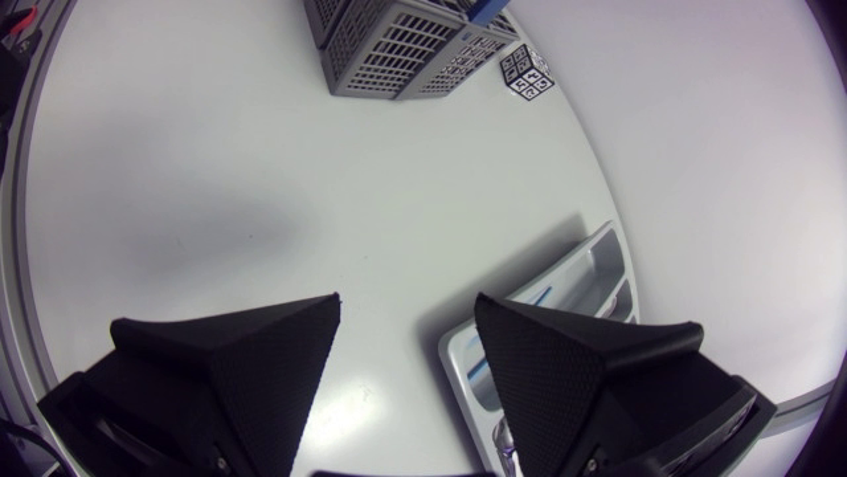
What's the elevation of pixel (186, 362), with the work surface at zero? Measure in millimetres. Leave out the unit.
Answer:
145
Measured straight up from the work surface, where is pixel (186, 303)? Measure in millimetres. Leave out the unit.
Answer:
0
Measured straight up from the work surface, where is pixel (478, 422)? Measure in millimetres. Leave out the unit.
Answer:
32
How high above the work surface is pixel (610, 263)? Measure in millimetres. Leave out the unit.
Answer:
34
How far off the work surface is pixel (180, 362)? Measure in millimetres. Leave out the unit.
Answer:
144
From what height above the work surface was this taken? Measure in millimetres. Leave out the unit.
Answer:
205
